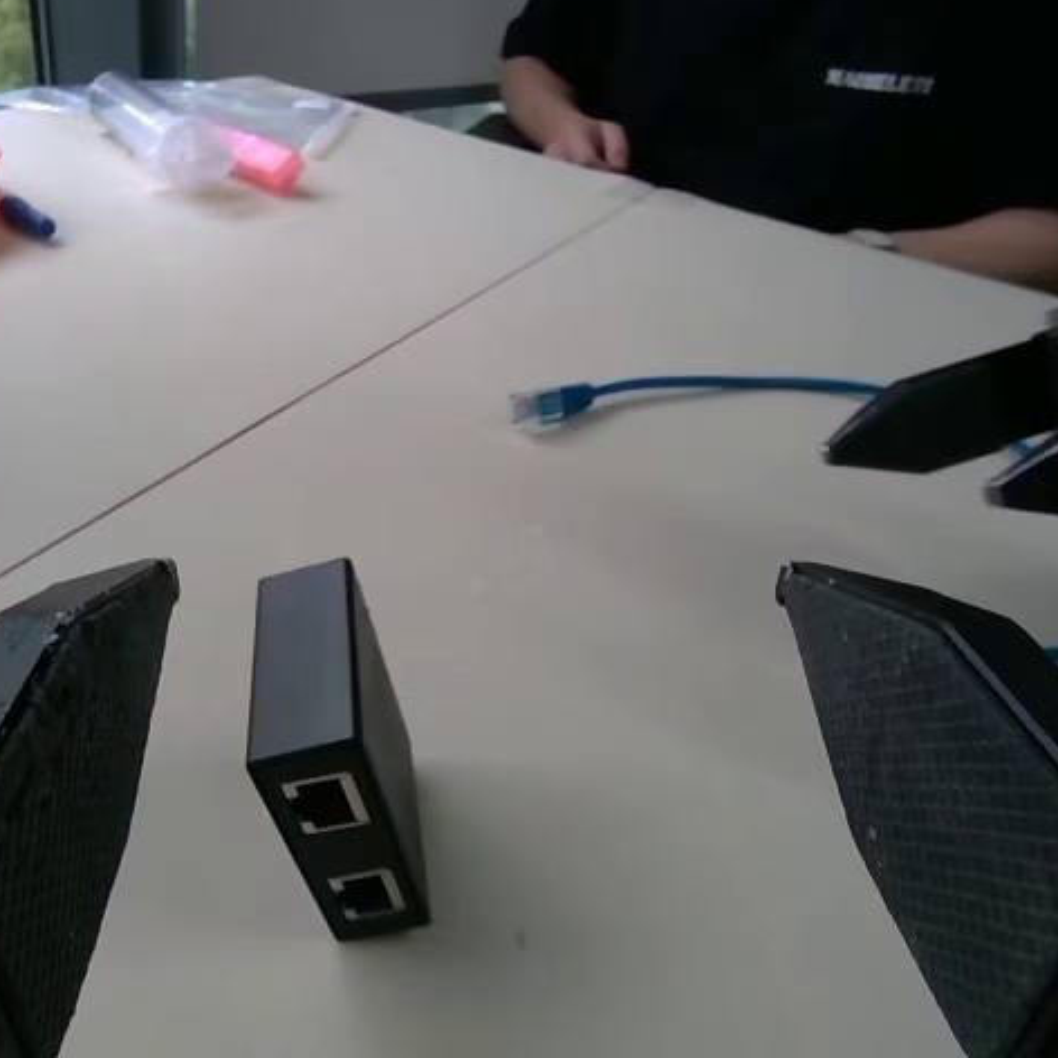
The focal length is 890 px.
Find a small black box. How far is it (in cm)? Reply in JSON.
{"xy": [335, 747], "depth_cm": 14.0}
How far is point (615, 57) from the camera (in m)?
0.845
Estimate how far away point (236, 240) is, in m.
0.490
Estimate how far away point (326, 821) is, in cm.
14.9
